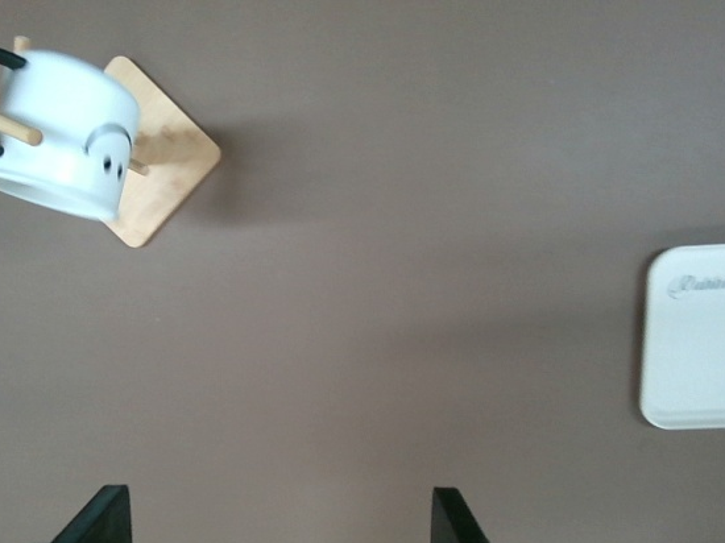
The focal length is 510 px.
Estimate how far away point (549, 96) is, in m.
0.563
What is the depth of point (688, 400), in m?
0.611
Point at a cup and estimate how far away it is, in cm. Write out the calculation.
Location: (86, 112)
Edges: (18, 196), (52, 51)
Size in pixels = sqrt((52 - 18)^2 + (196 - 51)^2) = 149 px
Real size ≈ 10.3 cm
Distance from the camera = focal length * real size / size in pixels = 510 * 10.3 / 149 = 35.3 cm
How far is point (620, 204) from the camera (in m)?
0.580
